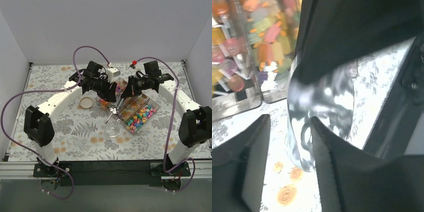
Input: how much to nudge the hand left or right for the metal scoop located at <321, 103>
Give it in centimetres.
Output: 2.4cm to the right
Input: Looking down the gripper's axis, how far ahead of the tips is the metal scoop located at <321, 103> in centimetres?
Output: 1.0cm
